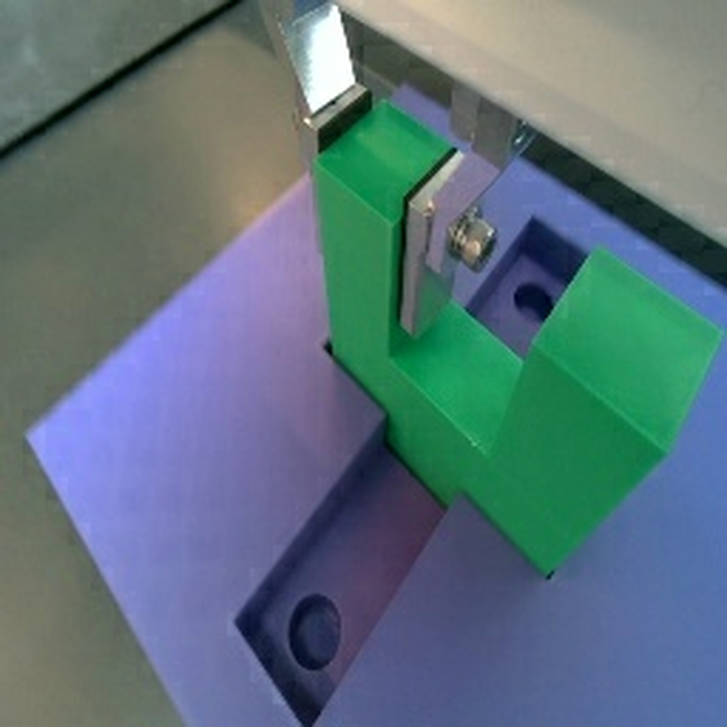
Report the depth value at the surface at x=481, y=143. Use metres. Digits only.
0.103
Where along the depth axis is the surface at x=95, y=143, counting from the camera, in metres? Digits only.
0.322
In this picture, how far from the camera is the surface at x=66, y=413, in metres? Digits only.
0.170
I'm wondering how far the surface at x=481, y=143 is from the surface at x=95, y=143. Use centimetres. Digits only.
32.1
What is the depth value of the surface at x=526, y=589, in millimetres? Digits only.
141
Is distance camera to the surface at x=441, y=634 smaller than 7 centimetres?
no
